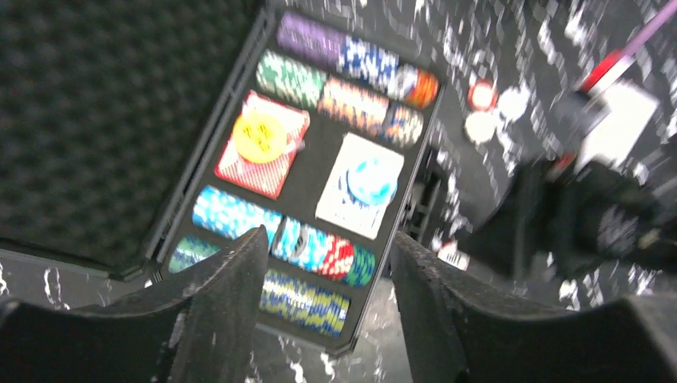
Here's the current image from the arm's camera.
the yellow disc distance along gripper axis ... 17.3 cm
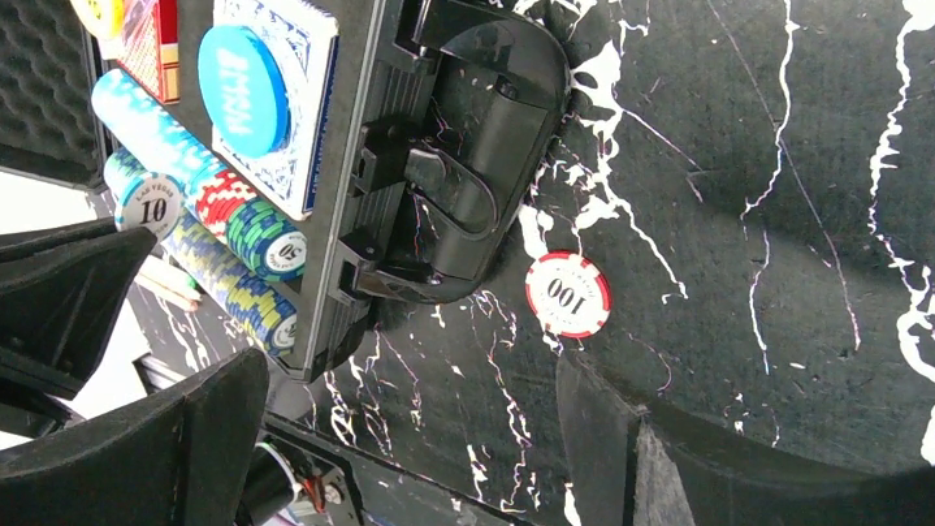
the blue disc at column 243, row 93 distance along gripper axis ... 11.5 cm
